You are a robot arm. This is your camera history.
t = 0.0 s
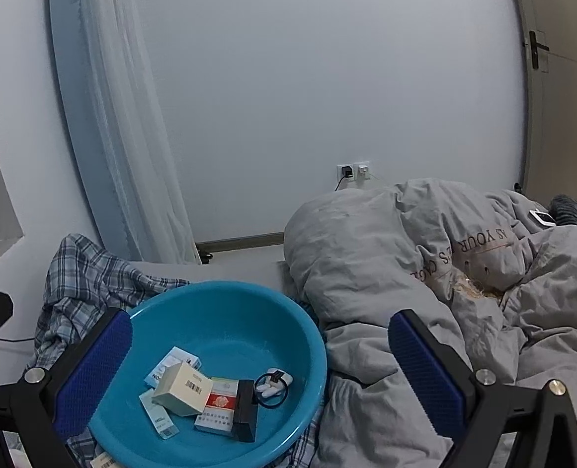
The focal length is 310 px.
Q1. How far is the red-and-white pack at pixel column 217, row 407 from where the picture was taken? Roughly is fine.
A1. 374 millimetres from the camera.

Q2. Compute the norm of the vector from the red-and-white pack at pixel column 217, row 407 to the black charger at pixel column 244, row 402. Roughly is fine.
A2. They're about 67 millimetres apart.

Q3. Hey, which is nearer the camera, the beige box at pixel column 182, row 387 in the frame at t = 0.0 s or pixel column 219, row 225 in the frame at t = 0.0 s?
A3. The closer one is the beige box at pixel column 182, row 387 in the frame at t = 0.0 s.

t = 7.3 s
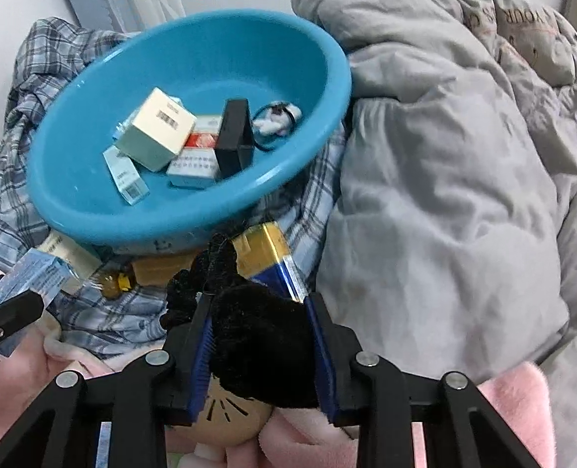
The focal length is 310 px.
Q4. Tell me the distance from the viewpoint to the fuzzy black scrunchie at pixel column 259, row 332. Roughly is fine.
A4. The fuzzy black scrunchie at pixel column 259, row 332 sits about 96 millimetres away.

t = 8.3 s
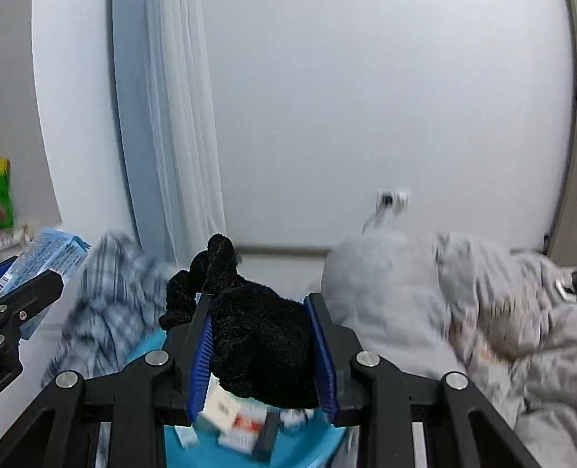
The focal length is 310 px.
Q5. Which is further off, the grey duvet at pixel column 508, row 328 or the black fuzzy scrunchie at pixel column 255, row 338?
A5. The grey duvet lies farther out.

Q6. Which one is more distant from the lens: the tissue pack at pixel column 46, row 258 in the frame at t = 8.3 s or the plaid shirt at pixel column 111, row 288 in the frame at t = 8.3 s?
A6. Farther: the plaid shirt

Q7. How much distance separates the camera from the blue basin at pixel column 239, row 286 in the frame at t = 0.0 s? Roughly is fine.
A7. Its depth is about 502 millimetres.

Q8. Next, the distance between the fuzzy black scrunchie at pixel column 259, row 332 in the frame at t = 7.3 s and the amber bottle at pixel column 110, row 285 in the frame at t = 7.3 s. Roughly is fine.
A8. Best guess: 218 millimetres.

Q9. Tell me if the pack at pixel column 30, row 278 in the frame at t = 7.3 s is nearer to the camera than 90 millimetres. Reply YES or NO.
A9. NO.

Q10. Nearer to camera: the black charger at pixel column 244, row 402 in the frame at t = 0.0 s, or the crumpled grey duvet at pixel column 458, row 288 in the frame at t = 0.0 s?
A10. The black charger is the nearer one.

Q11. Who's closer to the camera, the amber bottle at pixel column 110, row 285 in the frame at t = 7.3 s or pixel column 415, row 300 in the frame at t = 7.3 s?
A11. The nearer one is pixel column 415, row 300 in the frame at t = 7.3 s.

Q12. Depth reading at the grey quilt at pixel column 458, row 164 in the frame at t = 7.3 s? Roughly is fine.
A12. The grey quilt at pixel column 458, row 164 in the frame at t = 7.3 s sits about 169 millimetres away.

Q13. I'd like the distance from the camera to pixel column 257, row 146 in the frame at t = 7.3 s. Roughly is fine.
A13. About 321 millimetres.

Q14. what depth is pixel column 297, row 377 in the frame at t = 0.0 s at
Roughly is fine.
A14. About 398 millimetres.

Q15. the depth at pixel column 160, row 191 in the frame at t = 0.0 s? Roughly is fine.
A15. Around 978 millimetres.

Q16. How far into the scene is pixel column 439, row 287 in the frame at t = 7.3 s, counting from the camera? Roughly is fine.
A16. Depth: 150 millimetres.

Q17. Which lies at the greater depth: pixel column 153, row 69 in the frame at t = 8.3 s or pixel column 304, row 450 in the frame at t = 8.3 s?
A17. Pixel column 153, row 69 in the frame at t = 8.3 s lies farther out.

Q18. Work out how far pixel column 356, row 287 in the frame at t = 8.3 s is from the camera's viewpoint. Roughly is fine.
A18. 542 millimetres or so.

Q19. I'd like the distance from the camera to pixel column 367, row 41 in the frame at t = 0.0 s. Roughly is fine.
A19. Maybe 1183 millimetres.

